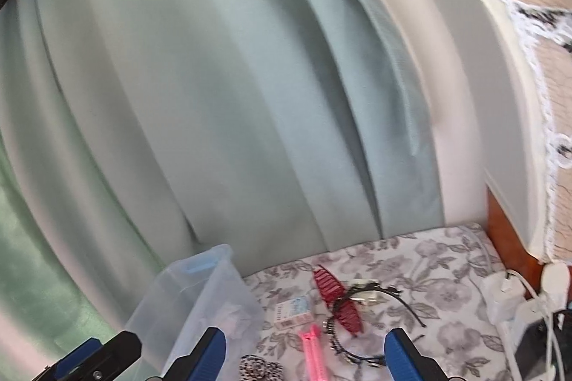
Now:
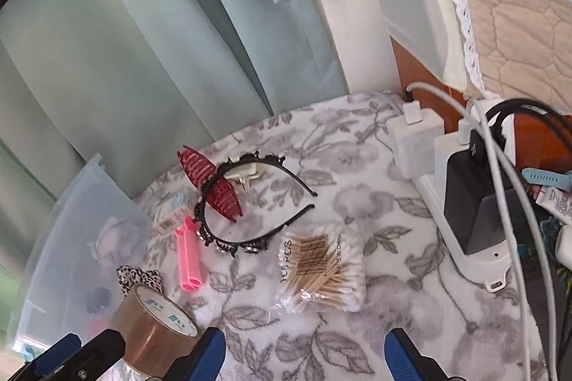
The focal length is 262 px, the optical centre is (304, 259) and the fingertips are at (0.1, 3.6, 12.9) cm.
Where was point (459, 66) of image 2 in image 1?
[541, 240]
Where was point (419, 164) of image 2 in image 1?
[502, 315]
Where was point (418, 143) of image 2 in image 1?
[506, 304]
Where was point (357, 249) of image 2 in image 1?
[453, 373]
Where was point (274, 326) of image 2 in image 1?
out of view
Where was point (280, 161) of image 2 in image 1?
[398, 293]
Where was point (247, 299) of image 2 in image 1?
out of view
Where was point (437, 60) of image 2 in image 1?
[526, 232]
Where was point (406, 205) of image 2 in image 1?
[488, 341]
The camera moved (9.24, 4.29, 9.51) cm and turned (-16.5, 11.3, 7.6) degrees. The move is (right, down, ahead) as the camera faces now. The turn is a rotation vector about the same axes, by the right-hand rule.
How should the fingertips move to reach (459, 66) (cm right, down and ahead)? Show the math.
In image 1: (541, 240)
Lens distortion: too large to triangulate
Depth ≈ 14.5 cm
Right of the camera ≈ 13.1 cm
Down from the camera ≈ -16.4 cm
Offset = (right, down, depth) - fingertips = (13.1, -16.4, 14.5) - (0.1, 3.6, 12.9) = (13.0, -20.0, 1.6) cm
Between the fingers? no
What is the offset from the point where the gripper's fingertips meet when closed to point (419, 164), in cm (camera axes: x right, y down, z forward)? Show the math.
In image 1: (502, 315)
Lens distortion: too large to triangulate
Depth ≈ 19.5 cm
Right of the camera ≈ 9.7 cm
Down from the camera ≈ -8.0 cm
Offset = (right, down, depth) - fingertips = (9.7, -8.0, 19.5) - (0.1, 3.6, 12.9) = (9.6, -11.6, 6.6) cm
Between the fingers? no
